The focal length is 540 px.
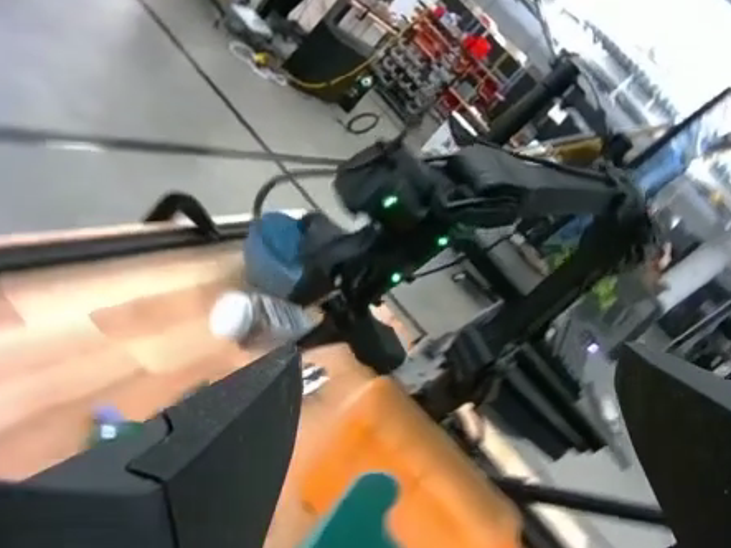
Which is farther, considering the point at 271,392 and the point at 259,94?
the point at 259,94

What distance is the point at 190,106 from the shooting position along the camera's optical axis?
317.2 cm

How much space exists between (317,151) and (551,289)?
11.802 ft

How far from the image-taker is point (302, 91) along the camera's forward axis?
16.071 feet

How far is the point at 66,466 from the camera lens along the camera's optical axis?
0.065 metres

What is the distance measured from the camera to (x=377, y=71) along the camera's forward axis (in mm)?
5507

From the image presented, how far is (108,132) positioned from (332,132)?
2.445 meters

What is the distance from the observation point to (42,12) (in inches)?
108.35

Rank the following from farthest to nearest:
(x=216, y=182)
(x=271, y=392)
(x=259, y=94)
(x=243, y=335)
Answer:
(x=259, y=94) → (x=216, y=182) → (x=243, y=335) → (x=271, y=392)

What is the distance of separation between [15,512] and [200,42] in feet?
14.409

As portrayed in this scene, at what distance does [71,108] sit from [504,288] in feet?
6.940

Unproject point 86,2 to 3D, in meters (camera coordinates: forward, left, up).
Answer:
(3.153, 1.575, 1.541)

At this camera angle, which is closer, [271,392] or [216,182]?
[271,392]

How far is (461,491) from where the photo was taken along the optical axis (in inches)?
27.75

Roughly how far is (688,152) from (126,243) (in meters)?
1.058

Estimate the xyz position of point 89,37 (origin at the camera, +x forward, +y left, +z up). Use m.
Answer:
(2.924, 1.442, 1.246)

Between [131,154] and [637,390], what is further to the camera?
[131,154]

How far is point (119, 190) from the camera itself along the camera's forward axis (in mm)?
2257

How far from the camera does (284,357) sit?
101 millimetres

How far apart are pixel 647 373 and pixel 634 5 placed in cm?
546.6

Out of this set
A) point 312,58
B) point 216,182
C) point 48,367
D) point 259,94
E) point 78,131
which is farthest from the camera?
point 312,58

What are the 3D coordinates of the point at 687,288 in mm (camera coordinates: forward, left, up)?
(4656, -2957, -130)

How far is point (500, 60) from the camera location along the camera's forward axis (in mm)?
5025
